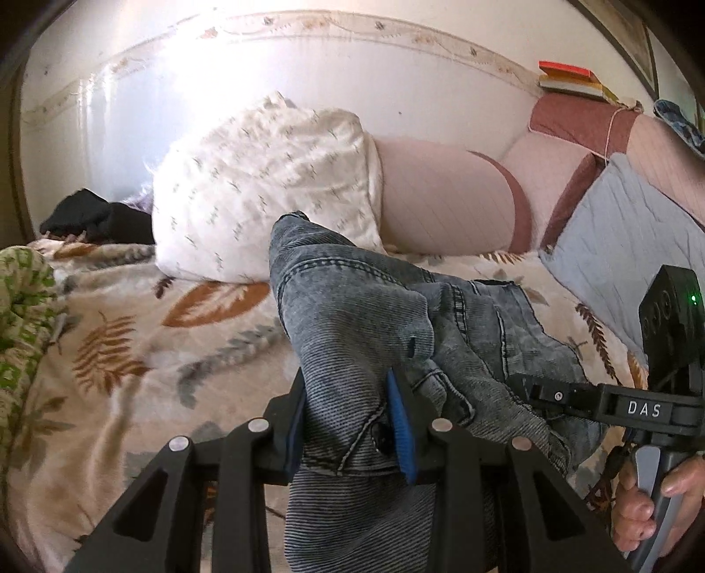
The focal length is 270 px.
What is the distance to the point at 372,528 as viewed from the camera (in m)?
0.074

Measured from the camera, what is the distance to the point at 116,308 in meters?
0.295

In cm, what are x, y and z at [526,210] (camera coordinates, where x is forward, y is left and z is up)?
(54.3, -44.7, 23.1)

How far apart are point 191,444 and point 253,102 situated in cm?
74.7

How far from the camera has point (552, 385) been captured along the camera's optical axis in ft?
0.393

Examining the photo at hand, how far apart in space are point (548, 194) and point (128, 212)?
3.169 ft

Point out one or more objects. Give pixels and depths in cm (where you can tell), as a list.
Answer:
- white patterned pillow (264, 194): 33.7 cm
- grey cushion (617, 246)
- leaf-patterned bedspread (131, 352): 24.0 cm
- green-patterned cloth (22, 300)

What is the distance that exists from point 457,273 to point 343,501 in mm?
442

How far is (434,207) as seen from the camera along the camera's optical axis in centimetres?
48.2

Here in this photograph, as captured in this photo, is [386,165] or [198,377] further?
[386,165]

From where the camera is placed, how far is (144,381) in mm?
220

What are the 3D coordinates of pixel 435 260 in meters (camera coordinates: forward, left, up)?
(0.492, -0.166, 0.081)

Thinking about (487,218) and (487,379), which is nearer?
(487,379)

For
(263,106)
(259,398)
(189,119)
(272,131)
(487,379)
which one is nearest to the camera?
(487,379)

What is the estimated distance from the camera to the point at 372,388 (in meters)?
0.104

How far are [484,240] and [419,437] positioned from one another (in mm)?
567

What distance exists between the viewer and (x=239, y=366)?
26.0 centimetres

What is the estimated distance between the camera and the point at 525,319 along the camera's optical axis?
8.09 inches
